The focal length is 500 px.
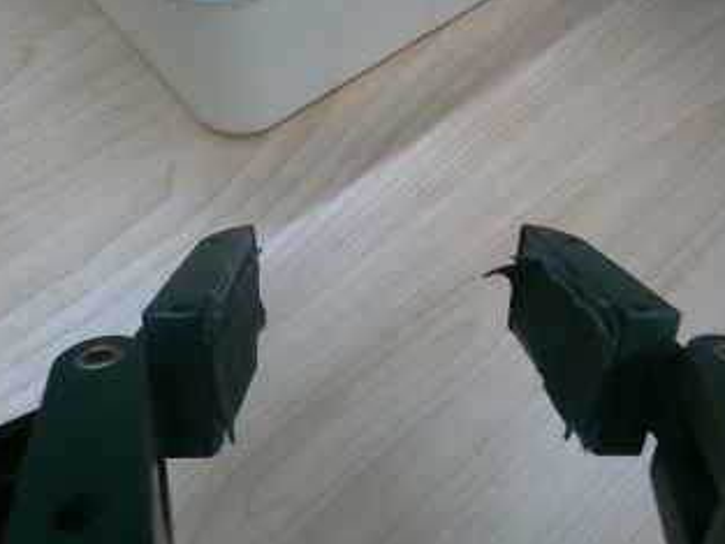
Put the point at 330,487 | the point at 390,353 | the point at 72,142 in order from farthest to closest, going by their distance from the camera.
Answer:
the point at 72,142 > the point at 390,353 > the point at 330,487

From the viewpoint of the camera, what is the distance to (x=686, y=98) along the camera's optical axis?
0.821 feet

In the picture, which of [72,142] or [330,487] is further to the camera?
[72,142]

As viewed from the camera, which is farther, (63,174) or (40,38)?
(40,38)

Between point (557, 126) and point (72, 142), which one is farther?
point (557, 126)

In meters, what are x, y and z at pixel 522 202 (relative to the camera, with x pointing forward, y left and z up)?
(0.217, -0.069, 0.030)

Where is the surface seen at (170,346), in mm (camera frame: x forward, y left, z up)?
(75, 29, -11)

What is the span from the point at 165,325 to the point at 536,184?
18.7 cm

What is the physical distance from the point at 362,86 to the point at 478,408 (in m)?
0.15

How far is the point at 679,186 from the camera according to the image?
22.8 cm

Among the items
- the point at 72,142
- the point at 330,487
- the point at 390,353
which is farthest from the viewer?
the point at 72,142

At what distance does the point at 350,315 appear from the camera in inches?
7.48

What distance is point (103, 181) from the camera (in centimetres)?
20.4

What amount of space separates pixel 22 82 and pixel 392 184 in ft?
0.57

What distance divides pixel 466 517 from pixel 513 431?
0.109ft

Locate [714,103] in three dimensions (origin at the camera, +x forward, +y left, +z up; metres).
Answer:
(0.251, -0.175, 0.084)

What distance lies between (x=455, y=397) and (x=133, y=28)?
0.652 ft

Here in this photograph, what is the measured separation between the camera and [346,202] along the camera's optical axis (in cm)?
20.9

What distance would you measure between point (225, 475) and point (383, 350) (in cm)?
6.9

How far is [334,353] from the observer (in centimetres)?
18.4

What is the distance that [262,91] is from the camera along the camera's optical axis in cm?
19.2

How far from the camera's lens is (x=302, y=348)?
18.4 centimetres

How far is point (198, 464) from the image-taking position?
16.5 centimetres
